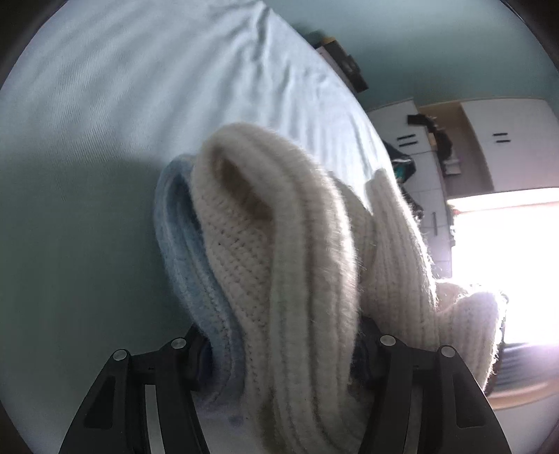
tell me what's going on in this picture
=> a wide-angle view shows black gripper fingers at a bunched-up piece of fuzzy cream and blue-grey fabric on a pale blue sheet, with white furniture and a bright area off to the right.
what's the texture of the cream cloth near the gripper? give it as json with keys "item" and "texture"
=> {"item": "cream cloth", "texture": "fuzzy and nubby"}
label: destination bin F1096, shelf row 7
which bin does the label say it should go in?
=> the label says it should go in bin F1096.
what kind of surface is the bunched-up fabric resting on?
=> it's on a wide, smooth cloth surface in a pale blue-grey colour that looks like a bed sheet.
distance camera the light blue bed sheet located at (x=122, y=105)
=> 7.0 cm.
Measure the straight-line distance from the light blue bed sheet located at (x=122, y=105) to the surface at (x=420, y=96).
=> roughly 177.3 cm
